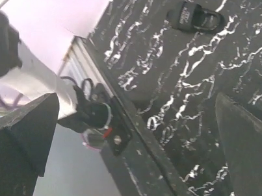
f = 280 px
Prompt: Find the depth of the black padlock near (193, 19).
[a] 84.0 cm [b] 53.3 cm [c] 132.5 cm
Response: b

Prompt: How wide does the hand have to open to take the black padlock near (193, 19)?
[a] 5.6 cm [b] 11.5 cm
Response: a

